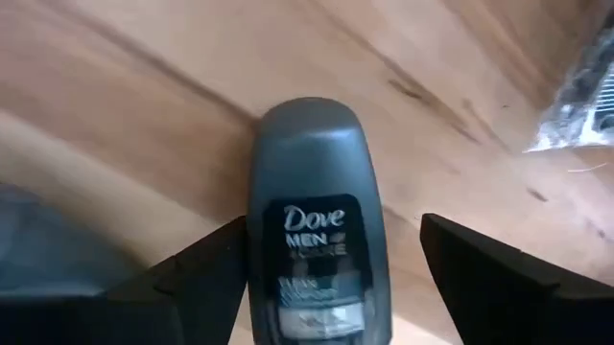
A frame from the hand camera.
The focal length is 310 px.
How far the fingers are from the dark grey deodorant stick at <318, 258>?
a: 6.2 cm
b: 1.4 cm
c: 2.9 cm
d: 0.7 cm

c: 2.9 cm

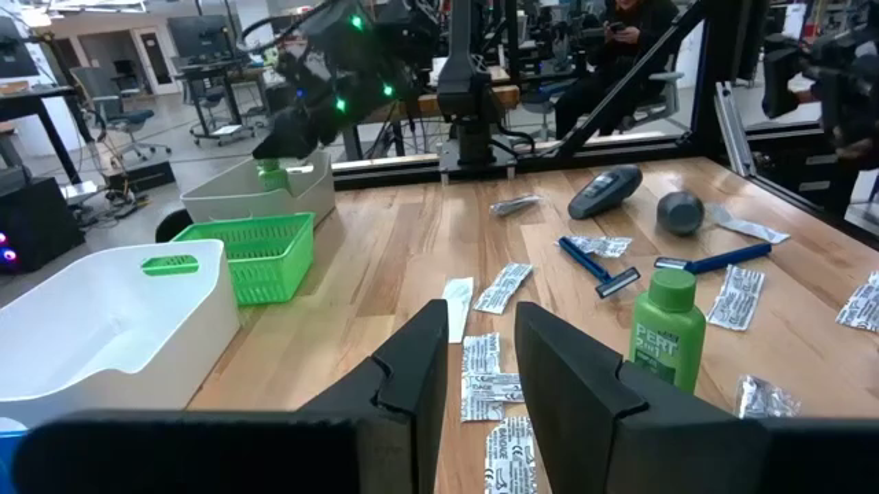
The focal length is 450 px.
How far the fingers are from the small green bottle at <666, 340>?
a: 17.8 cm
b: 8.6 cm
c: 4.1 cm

a: 17.8 cm

